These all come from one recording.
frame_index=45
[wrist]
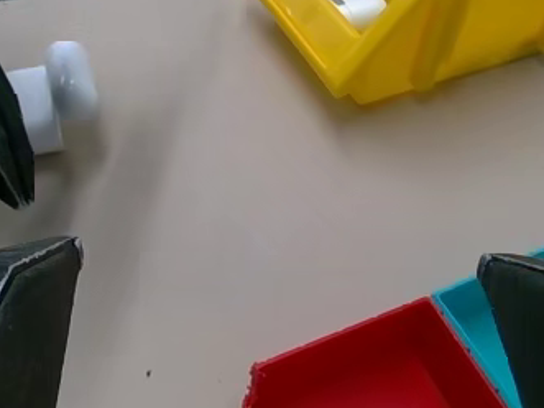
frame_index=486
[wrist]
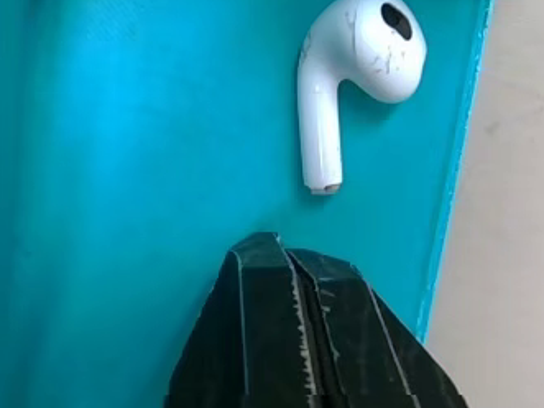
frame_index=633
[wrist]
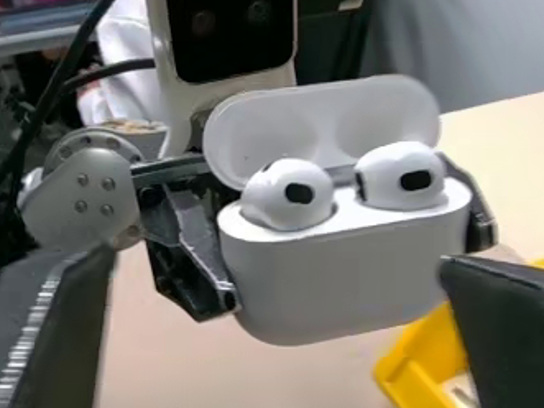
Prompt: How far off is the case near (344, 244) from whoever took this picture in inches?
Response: 4.9

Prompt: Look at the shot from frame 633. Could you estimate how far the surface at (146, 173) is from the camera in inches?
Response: 7.0

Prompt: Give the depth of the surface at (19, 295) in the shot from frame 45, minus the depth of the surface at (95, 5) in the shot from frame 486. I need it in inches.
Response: -0.9

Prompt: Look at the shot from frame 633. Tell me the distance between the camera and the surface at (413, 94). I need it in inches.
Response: 5.6

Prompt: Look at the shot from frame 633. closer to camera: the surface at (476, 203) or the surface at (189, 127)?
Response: surface at (476, 203)

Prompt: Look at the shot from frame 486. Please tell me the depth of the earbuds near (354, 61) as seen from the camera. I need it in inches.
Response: 3.7

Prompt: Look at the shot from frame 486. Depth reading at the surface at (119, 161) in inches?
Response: 4.0

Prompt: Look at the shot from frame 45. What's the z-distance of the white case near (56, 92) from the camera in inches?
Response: 12.0

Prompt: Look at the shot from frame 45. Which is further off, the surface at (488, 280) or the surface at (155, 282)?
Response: surface at (155, 282)

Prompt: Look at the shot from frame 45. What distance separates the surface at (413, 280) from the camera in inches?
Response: 10.6

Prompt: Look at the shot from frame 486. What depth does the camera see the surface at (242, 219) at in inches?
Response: 4.2

